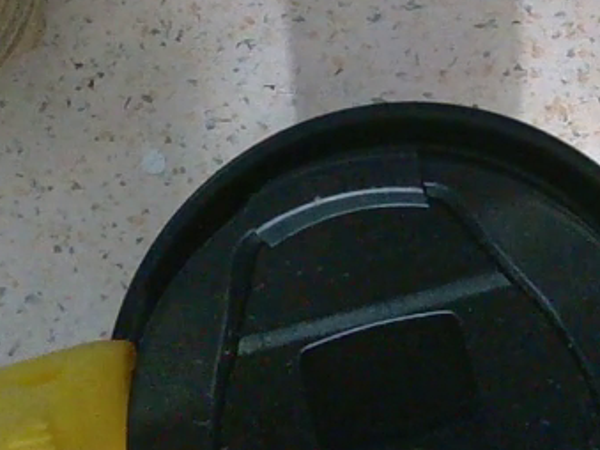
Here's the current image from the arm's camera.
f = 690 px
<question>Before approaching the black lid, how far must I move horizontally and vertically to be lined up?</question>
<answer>right by 0.0 inches, up by 0.4 inches</answer>
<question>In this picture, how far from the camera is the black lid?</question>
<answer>3.4 inches</answer>
